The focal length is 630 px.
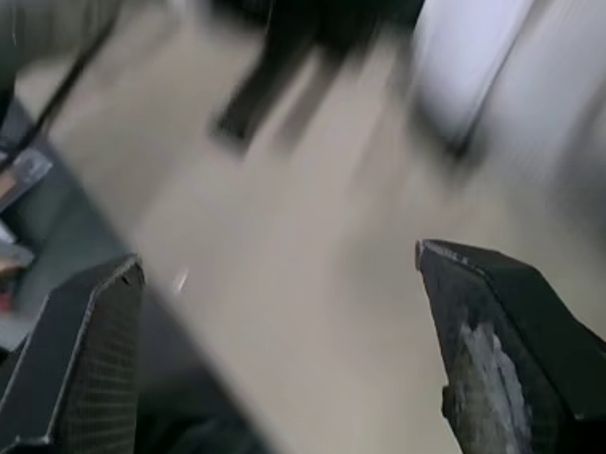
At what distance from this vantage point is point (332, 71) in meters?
0.226

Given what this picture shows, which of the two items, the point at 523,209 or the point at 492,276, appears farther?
the point at 523,209

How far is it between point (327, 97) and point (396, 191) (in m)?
0.048

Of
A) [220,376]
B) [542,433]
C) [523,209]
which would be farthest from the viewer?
[220,376]

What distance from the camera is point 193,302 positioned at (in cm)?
23.3

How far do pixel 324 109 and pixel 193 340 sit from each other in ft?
0.316

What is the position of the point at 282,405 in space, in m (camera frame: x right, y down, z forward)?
(-0.007, 0.056, 0.198)

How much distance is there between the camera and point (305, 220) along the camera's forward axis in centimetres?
21.7

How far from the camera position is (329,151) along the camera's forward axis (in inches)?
8.60

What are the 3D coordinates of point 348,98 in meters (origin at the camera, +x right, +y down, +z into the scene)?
(0.015, -0.044, 0.219)

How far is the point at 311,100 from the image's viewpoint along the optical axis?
228 millimetres

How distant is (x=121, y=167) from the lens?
0.282 meters

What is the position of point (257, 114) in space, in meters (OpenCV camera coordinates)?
(-0.015, -0.036, 0.203)

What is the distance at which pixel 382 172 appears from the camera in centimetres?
20.4

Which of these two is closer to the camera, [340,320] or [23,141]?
[340,320]

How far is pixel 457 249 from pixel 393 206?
10.5 cm

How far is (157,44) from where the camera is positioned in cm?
29.8

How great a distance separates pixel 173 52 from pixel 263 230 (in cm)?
11.5

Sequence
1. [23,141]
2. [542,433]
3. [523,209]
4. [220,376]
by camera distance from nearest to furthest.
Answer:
[542,433] → [523,209] → [220,376] → [23,141]

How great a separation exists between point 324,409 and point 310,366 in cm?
1.4

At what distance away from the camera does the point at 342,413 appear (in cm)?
18.6

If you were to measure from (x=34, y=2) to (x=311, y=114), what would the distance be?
11.3 centimetres

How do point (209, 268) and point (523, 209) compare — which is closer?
point (523, 209)
